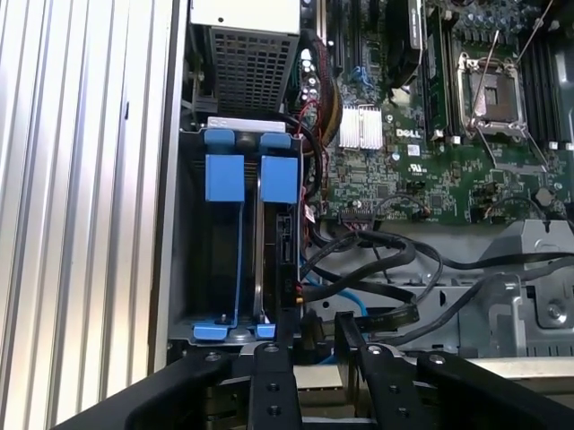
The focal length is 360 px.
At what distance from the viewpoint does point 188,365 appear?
0.321ft

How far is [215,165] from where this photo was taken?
0.637ft

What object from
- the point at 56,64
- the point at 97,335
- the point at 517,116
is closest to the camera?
the point at 97,335

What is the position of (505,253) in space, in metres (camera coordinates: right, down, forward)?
(0.181, 0.028, 0.290)

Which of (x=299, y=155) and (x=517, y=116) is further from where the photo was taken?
(x=517, y=116)

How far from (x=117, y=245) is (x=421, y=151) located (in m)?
0.317

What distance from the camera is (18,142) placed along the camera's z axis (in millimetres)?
331

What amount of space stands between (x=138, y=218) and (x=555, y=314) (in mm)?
367

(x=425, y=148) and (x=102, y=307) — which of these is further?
(x=425, y=148)

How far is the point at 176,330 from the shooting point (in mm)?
180

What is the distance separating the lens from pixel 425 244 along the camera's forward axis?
35.3cm

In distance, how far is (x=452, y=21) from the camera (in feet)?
1.245

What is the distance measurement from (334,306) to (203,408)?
0.538 ft

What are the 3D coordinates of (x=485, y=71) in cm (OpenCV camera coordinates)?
(22.2, -16.6, 39.1)

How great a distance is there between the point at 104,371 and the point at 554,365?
13.31 inches

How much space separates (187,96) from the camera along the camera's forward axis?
214 mm

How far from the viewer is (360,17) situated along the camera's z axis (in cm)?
37.9

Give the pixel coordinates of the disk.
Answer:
(280, 192)

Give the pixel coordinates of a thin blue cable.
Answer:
(359, 302)

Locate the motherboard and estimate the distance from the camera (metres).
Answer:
(404, 171), 0.360 metres
